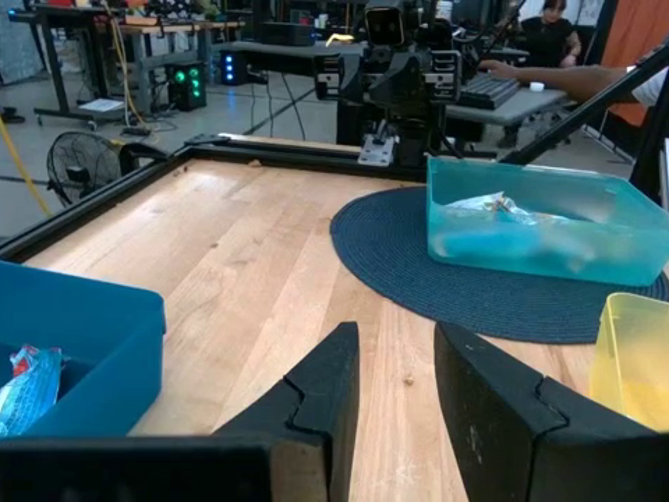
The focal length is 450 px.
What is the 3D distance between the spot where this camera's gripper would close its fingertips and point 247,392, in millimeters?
219

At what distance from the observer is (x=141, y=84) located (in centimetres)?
341.8

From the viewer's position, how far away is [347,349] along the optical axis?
0.288 feet

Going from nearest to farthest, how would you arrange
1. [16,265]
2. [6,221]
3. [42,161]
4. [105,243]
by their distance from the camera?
[16,265], [105,243], [6,221], [42,161]

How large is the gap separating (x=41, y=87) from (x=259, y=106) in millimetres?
1953

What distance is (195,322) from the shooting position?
0.366 meters

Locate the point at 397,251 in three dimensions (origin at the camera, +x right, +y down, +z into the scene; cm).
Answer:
(6.9, 0.1, 48.7)

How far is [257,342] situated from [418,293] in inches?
6.16

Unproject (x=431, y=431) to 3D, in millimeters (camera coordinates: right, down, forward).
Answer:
(61, 113, 279)

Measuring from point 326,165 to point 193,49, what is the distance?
3.802 m

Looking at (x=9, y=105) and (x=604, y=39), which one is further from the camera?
(x=9, y=105)

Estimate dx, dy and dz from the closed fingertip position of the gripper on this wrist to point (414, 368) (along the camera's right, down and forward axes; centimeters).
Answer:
(4.5, 6.6, 22.0)

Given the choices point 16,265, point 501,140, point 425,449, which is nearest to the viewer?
point 425,449

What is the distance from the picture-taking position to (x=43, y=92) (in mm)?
3841

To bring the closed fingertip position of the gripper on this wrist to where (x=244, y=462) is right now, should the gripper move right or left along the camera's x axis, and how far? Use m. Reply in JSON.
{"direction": "left", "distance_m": 0.022}

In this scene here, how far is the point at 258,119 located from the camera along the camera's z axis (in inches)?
139.84

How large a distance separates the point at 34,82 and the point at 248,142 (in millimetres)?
4359

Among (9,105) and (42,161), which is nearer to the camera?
(42,161)

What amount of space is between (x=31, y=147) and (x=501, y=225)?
135.97 inches

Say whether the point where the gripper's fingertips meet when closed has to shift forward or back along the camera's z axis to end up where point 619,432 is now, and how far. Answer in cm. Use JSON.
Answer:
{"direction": "back", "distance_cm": 5.3}

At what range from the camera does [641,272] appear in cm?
43.8

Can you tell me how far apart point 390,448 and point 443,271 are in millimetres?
226

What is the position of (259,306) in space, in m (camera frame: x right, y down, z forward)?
(-0.064, 0.048, 0.392)

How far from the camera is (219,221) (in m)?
0.538

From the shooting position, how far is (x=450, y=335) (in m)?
0.095

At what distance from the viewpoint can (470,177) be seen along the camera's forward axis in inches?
23.10

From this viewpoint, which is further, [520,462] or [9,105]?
[9,105]
